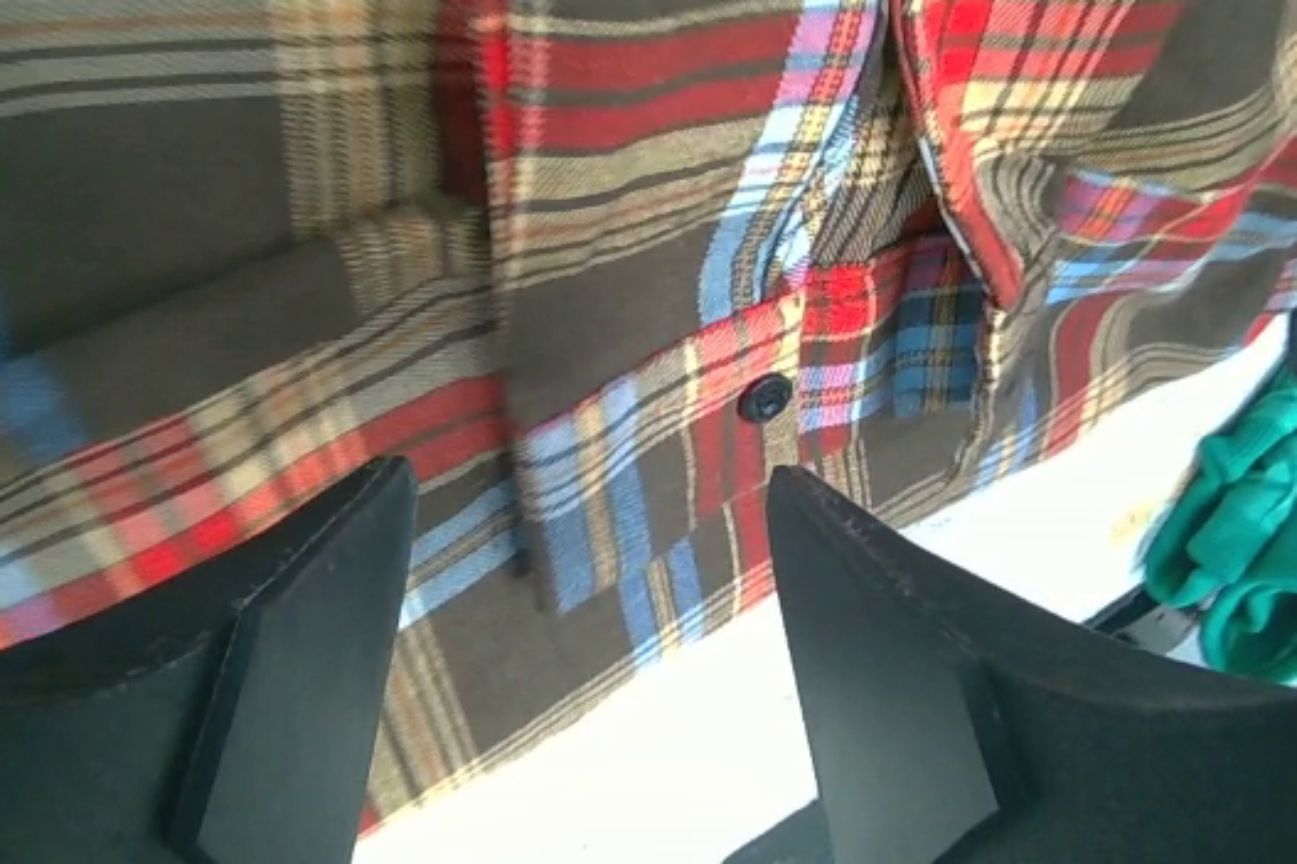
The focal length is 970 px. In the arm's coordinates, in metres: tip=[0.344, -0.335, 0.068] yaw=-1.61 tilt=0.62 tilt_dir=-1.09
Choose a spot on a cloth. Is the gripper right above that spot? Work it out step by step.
Cloth: pixel (1281, 540)
Spot straight below the gripper: (526, 417)
Gap right in the picture ≈ 0.341 m
Gap up in the picture ≈ -0.184 m
Picture right, in the arm's axes = (cos(yaw), sin(yaw)) = (cos(-1.61), sin(-1.61)) = (-0.039, -0.999)
Picture up, in the arm's axes = (-sin(yaw), cos(yaw)) = (0.999, -0.039)
Move = gap right · picture right + gap up · picture up = 0.341 · (-0.039, -0.999) + (-0.184) · (0.999, -0.039) = (-0.197, -0.333) m
Goal = tip + move = (0.344, -0.335) + (-0.197, -0.333) = (0.147, -0.668) m
Length of the move = √((-0.197)² + (-0.333)²) = 0.387 m
Lined up (within 0.02 m)? 0.387 ≥ 0.02, so no
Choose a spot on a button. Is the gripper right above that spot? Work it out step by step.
Button: pixel (766, 400)
Spot straight below the gripper: (526, 417)
Gap right in the picture ≈ 0.058 m
Gap up in the picture ≈ -0.021 m
Picture right, in the arm's axes = (cos(yaw), sin(yaw)) = (cos(-1.61), sin(-1.61)) = (-0.039, -0.999)
Picture up, in the arm's axes = (-sin(yaw), cos(yaw)) = (0.999, -0.039)
Move = gap right · picture right + gap up · picture up = 0.058 · (-0.039, -0.999) + (-0.021) · (0.999, -0.039) = (-0.023, -0.057) m
Goal = tip + move = (0.344, -0.335) + (-0.023, -0.057) = (0.321, -0.392) m
Length of the move = √((-0.023)² + (-0.057)²) = 0.061 m
Lined up (within 0.02 m)? 0.061 ≥ 0.02, so no
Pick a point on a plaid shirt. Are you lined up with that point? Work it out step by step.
Plaid shirt: pixel (306, 121)
Spot straight below the gripper: (526, 417)
Gap right in the picture ≈ -0.024 m
Gap up in the picture ≈ 0.049 m
Picture right, in the arm's axes = (cos(yaw), sin(yaw)) = (cos(-1.61), sin(-1.61)) = (-0.039, -0.999)
Picture up, in the arm's axes = (-sin(yaw), cos(yaw)) = (0.999, -0.039)
Move = gap right · picture right + gap up · picture up = -0.024 · (-0.039, -0.999) + 0.049 · (0.999, -0.039) = (0.050, 0.022) m
Goal = tip + move = (0.344, -0.335) + (0.050, 0.022) = (0.394, -0.313) m
Length of the move = √(0.050² + 0.022²) = 0.055 m
Lined up (within 0.02 m)? 0.055 ≥ 0.02, so no
